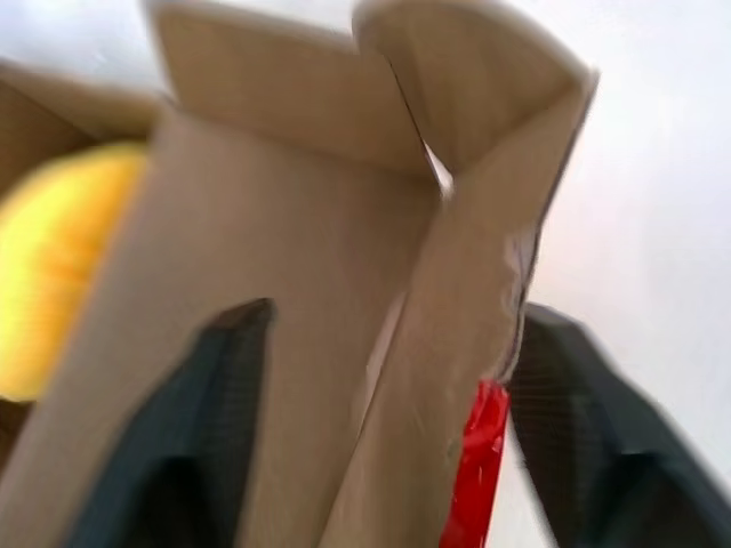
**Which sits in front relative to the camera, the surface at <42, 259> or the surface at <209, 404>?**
The closer one is the surface at <209, 404>.

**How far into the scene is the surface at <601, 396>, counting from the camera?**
Roughly 66 millimeters.

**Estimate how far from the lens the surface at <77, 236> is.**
The camera is 153 millimeters from the surface at <77, 236>.

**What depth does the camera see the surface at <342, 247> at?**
I'd say 153 millimeters.

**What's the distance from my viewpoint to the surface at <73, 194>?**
I'd estimate 155 millimeters.

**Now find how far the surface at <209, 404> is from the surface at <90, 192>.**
127 millimeters

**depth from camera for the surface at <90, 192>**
Depth: 157 millimeters.

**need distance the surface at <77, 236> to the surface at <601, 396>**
Estimated: 160 millimeters.

